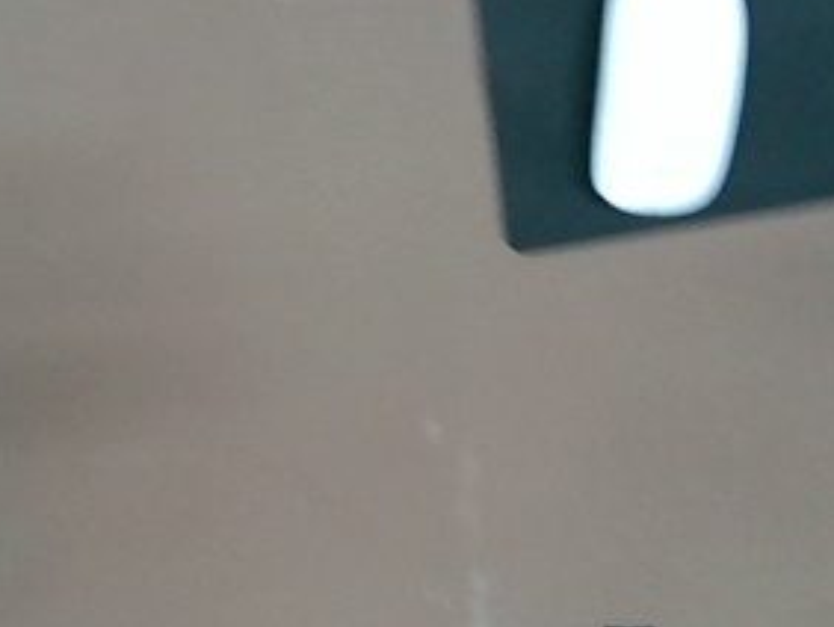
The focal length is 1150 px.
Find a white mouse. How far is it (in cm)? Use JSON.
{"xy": [669, 90], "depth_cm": 49.3}
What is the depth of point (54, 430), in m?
0.536
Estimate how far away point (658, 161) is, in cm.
50.4
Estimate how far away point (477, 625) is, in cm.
57.4
